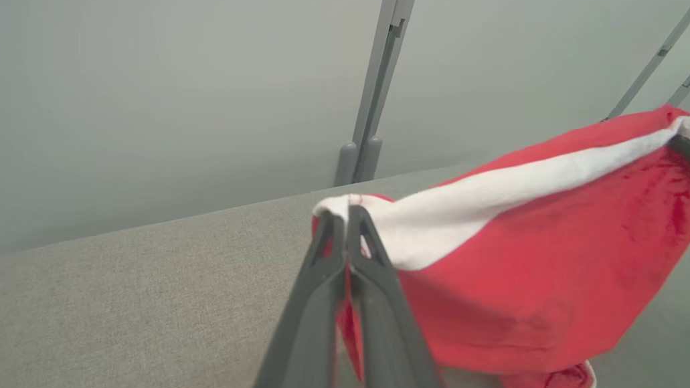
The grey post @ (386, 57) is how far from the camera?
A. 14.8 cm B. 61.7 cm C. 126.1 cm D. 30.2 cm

B

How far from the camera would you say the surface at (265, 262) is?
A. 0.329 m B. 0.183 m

A

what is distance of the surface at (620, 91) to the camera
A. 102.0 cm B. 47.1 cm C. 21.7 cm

A

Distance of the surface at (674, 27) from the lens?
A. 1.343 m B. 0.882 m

B

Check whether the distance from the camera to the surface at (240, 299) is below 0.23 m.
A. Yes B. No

B

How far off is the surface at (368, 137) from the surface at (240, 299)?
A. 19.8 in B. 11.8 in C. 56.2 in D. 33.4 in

A

